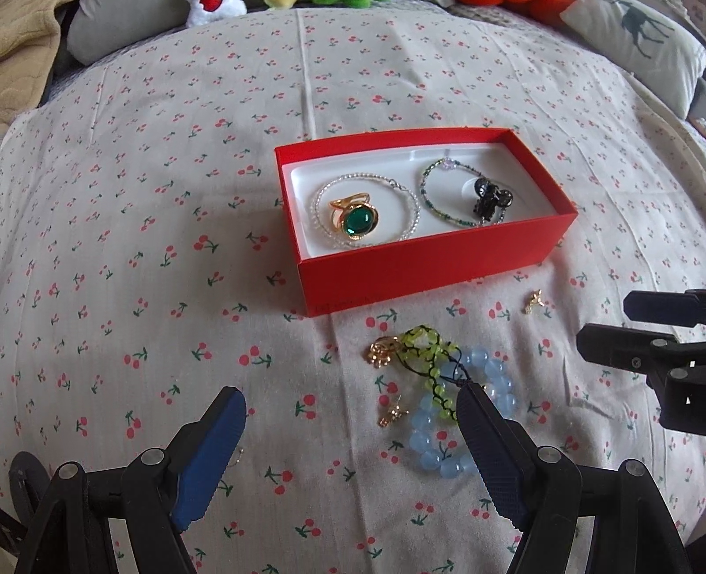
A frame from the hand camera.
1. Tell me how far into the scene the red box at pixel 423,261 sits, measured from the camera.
6.6 inches
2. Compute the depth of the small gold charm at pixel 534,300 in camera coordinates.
7.9 inches
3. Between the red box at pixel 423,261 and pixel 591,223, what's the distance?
7.7 inches
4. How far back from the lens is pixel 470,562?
4.8 inches
